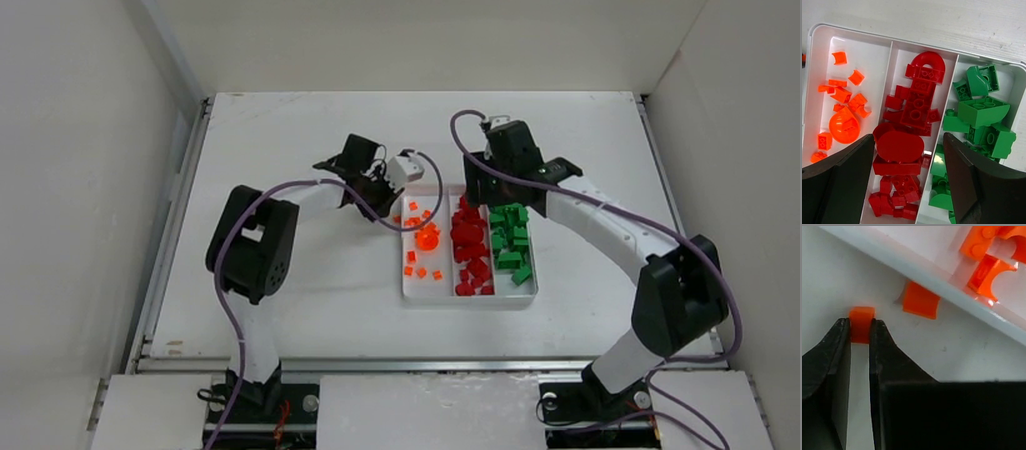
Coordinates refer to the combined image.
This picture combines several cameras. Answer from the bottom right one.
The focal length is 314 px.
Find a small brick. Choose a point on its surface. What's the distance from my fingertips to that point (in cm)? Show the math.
Where the fingertips would meet: pixel (859, 326), depth: about 14.9 cm
Small brick: pixel (862, 314), depth: about 14.6 cm
Ahead = object depth - fingertip depth = 14.6 - 14.9 = -0.3 cm
Right of the fingertips: about 0.1 cm
Down from the fingertips: about -0.6 cm
Distance = sqrt(ahead^2 + right^2 + down^2) = sqrt((-0.3)^2 + 0.1^2 + (-0.6)^2) = 0.7 cm
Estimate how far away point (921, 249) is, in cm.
13.7
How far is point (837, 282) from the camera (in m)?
0.15
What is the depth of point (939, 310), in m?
0.15
